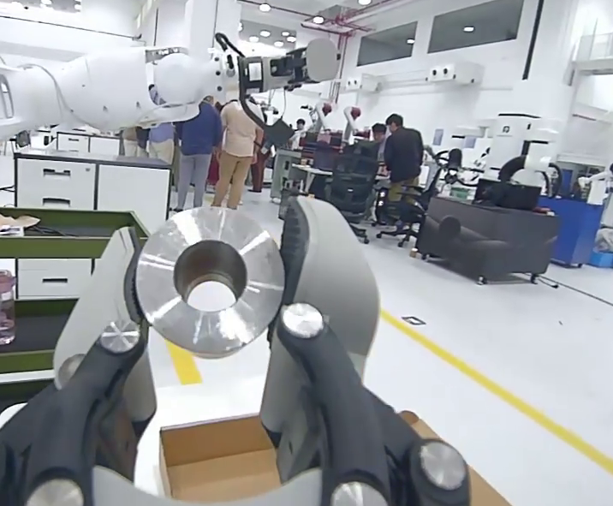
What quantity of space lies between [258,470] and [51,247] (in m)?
0.700

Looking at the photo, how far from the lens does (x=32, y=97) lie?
49.8cm

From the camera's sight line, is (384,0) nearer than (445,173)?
No

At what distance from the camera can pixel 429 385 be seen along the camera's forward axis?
206.0cm

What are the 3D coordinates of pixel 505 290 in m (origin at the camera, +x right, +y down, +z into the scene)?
(1.594, 0.308, 3.671)

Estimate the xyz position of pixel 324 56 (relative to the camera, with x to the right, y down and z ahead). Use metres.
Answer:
(0.024, -0.286, 0.597)

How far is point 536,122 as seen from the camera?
162.04 inches

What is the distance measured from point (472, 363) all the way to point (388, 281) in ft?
3.810

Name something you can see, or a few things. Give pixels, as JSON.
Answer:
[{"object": "cylinder", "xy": [210, 282]}]

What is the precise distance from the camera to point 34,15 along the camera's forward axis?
5602 millimetres

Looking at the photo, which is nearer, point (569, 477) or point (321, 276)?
point (321, 276)

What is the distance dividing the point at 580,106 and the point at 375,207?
9.186 feet

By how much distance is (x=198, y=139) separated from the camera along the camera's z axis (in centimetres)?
403.0

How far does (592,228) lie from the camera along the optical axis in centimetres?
465.9

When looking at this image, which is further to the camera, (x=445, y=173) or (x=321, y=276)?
(x=445, y=173)

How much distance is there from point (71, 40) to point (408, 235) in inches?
234.57

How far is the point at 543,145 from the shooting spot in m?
4.007

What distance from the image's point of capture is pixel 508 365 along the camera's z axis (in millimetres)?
2416
